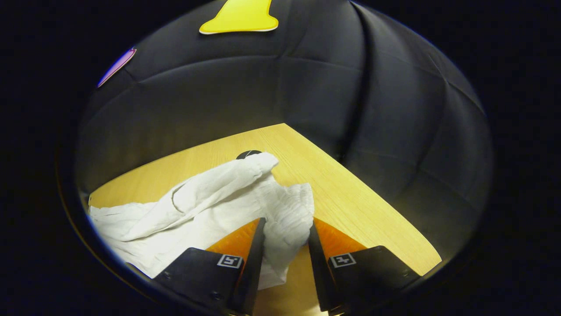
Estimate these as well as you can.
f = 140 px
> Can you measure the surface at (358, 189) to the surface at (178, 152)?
40.0 cm
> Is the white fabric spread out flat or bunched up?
It is bunched up and wrinkled.
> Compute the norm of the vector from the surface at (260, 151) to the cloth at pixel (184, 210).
18.7 cm
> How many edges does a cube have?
A cube has twelve edges.
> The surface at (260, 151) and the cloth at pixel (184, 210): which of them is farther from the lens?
the surface at (260, 151)
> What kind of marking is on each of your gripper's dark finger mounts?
Each one has a small black and white square marker on it.
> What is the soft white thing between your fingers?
It's a piece of white fabric, like a cloth or a garment.
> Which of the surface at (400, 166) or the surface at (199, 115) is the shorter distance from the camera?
the surface at (199, 115)
